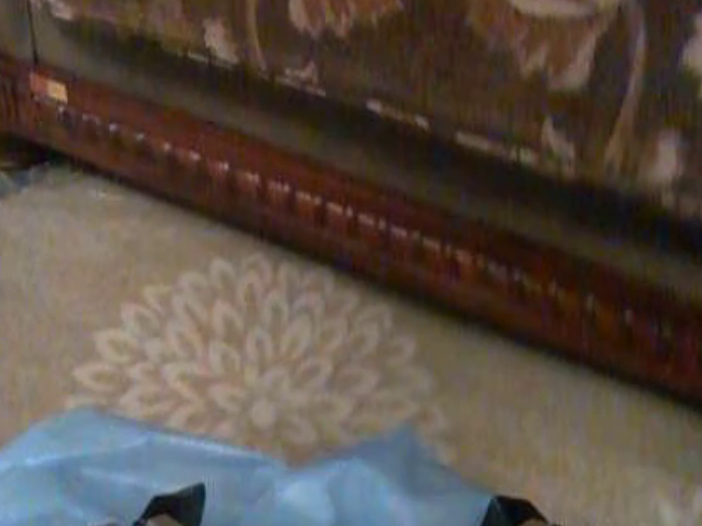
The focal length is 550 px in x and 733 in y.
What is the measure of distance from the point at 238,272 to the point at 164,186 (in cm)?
13.2

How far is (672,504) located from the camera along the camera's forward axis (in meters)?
0.641

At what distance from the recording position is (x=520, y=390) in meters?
0.711

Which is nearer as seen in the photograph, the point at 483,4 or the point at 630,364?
the point at 483,4

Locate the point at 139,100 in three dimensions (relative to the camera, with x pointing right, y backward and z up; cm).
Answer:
(-26.8, -68.6, 15.4)

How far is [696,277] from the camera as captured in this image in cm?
60.1

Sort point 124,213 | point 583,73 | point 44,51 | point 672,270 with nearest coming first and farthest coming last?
point 583,73
point 672,270
point 44,51
point 124,213

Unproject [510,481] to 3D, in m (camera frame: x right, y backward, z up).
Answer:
(0.178, -0.623, -0.186)

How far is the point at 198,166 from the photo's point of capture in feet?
2.269

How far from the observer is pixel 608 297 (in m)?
0.629

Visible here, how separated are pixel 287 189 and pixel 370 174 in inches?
4.03

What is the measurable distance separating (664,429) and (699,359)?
11.5 centimetres

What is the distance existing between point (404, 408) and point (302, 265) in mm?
226

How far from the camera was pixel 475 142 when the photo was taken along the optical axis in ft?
1.659

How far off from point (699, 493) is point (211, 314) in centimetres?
60.9

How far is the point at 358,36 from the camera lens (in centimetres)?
49.4

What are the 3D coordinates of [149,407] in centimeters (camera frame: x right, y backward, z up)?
(-23.1, -60.2, -12.3)

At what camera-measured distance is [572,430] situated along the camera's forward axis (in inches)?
26.94

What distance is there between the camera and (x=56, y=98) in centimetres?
70.2

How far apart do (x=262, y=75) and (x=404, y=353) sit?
12.86 inches

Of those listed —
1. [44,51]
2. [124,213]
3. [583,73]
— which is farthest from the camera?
[124,213]

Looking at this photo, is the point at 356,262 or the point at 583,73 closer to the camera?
the point at 583,73

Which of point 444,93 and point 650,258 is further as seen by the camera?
point 650,258
